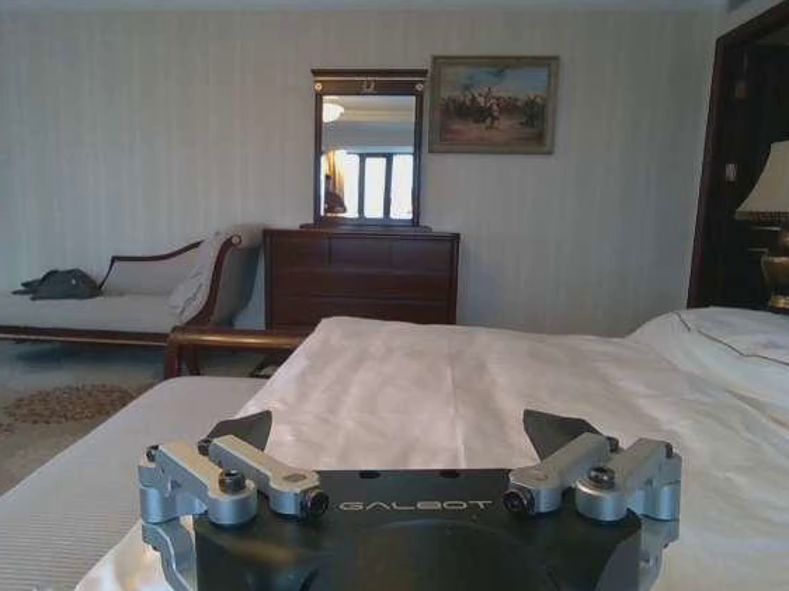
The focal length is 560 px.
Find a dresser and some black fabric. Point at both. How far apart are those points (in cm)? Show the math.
Dresser: at (383, 274), depth ≈ 327.2 cm
Black fabric: at (62, 284), depth ≈ 354.6 cm
Gap in the image plane ≈ 206.3 cm
Depth gap = 354.6 - 327.2 = 27.4 cm
Total distance = √(gap in the image plane² + depth gap²) = √(206.3² + 27.4²) = 208.1 cm
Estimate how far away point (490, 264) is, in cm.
367.5
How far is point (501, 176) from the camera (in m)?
3.595
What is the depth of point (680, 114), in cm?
346.9
